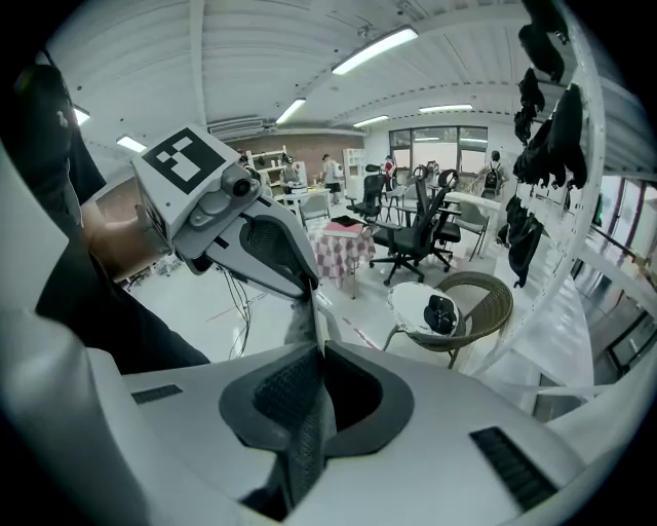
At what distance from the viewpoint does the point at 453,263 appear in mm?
1676

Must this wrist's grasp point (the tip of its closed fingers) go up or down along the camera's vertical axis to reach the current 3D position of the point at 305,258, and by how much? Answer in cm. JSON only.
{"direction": "up", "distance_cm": 6.0}

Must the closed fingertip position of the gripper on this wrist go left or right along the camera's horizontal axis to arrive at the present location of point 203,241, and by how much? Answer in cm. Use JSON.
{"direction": "left", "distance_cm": 10.0}

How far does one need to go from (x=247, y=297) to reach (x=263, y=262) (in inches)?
66.02

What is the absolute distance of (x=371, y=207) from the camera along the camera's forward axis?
235.9 centimetres

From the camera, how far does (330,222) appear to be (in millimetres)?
1208

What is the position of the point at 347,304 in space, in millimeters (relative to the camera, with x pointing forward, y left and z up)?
(1391, -174, -363)

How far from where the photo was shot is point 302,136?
139.86 inches

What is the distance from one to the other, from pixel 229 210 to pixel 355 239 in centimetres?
101.9

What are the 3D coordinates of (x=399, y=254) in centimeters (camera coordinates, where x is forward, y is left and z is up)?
(161.1, -78.1, 11.8)

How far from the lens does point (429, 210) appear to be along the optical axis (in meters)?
1.069

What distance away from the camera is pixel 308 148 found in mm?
3745

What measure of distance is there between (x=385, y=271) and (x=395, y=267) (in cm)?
16.0

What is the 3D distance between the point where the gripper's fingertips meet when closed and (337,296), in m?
1.411

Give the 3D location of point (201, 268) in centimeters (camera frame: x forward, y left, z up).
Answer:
(13.0, 12.7, -0.4)

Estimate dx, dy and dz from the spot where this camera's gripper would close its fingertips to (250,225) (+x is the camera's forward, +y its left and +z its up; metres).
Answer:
(0.041, 0.073, 0.094)

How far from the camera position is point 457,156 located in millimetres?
2851

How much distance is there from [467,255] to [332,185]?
3.263 m

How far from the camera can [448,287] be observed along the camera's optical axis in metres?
0.828

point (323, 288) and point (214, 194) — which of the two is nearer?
point (214, 194)

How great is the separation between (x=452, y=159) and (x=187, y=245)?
523.4 cm

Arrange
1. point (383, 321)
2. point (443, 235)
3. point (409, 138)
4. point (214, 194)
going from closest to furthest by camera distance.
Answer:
point (214, 194) → point (383, 321) → point (443, 235) → point (409, 138)

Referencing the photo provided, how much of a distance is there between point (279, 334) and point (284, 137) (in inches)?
180.15

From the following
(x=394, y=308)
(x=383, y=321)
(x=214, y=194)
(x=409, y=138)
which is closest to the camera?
(x=214, y=194)

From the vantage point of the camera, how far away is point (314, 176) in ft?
13.438

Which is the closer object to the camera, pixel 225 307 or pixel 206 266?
pixel 206 266

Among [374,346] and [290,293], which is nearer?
[290,293]
